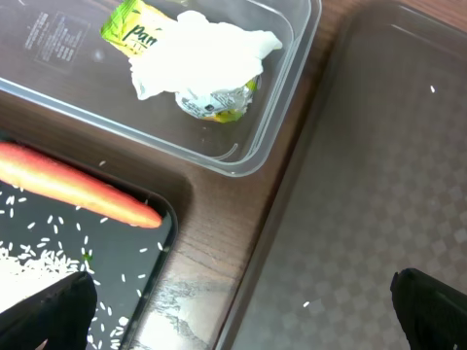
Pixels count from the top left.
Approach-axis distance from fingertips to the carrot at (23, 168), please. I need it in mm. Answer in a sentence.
Along where the gripper points, the separation between its tips and the carrot at (23, 168) is 137 millimetres.
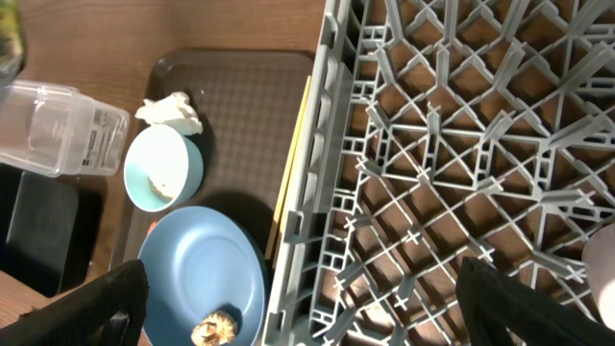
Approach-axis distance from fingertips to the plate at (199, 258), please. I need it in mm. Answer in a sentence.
Along where the gripper points, the separation between its tips and the plate at (199, 258) is 271 millimetres.
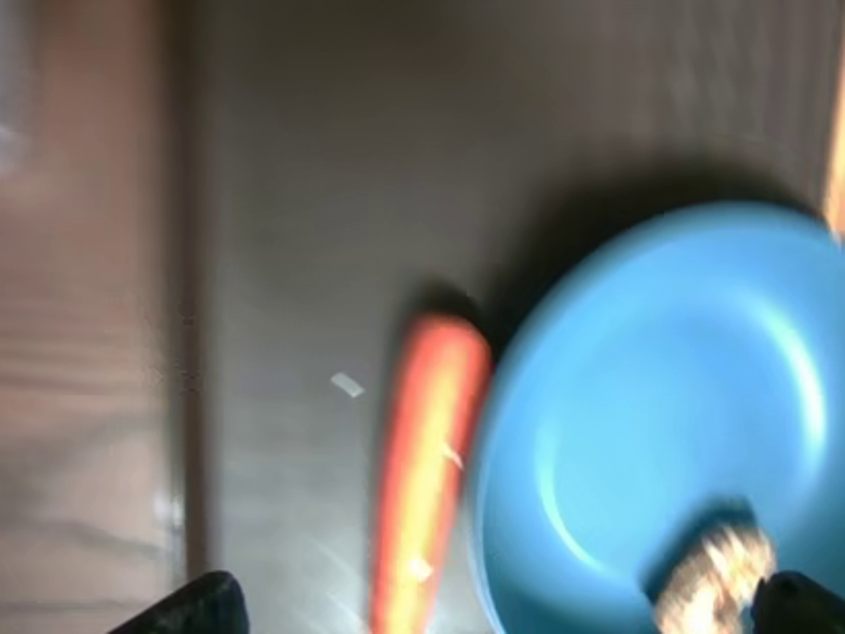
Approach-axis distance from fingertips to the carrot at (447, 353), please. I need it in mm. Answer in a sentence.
Along where the gripper points, the separation between its tips and the carrot at (447, 353) is 139 millimetres.
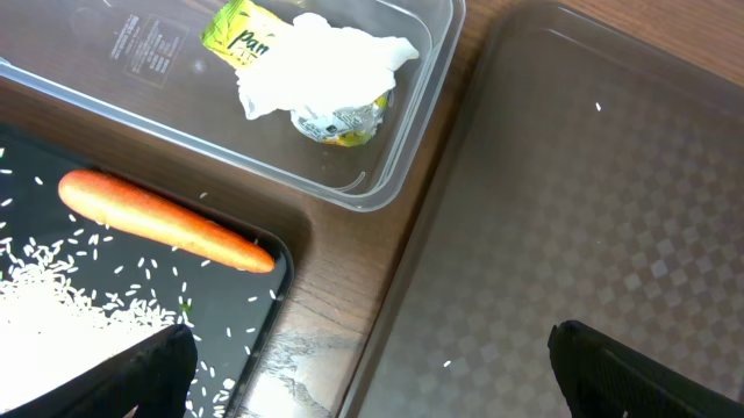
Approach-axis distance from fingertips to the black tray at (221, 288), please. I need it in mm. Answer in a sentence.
Along where the gripper points, the separation between its tips and the black tray at (221, 288) is 136 millimetres.
